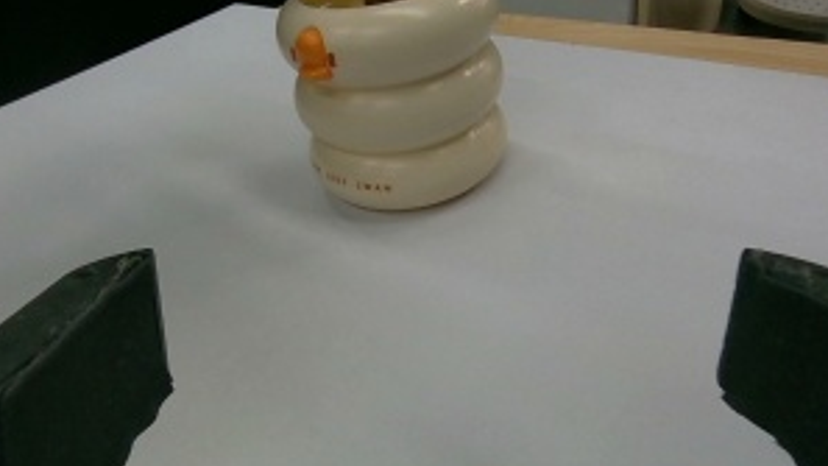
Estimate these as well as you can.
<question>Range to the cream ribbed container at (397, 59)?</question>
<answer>248 millimetres</answer>
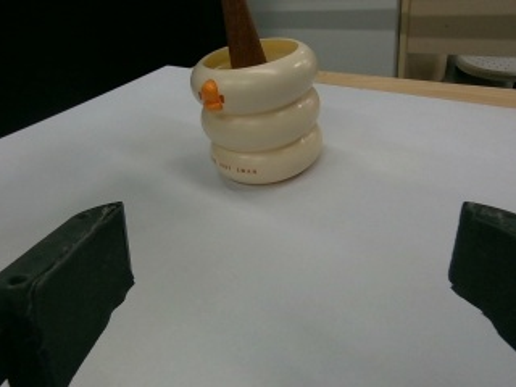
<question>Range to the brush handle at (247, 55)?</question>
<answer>278 millimetres</answer>
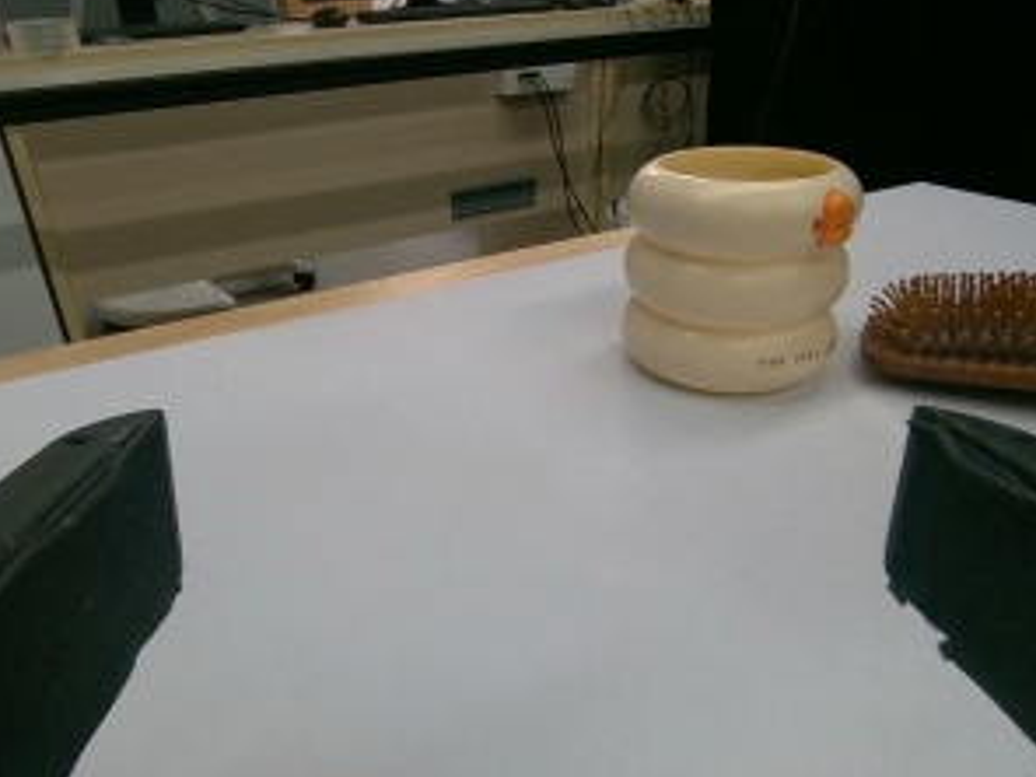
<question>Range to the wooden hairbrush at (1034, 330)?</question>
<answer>338 millimetres</answer>
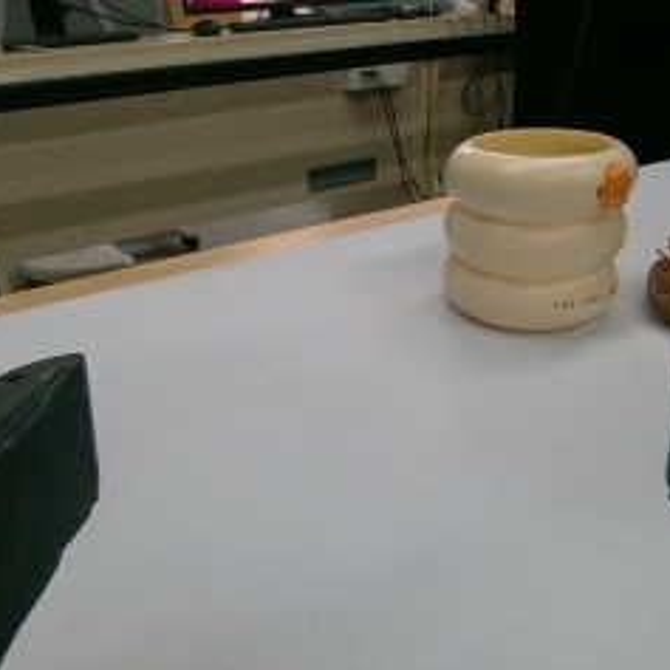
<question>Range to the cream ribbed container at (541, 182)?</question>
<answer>311 millimetres</answer>
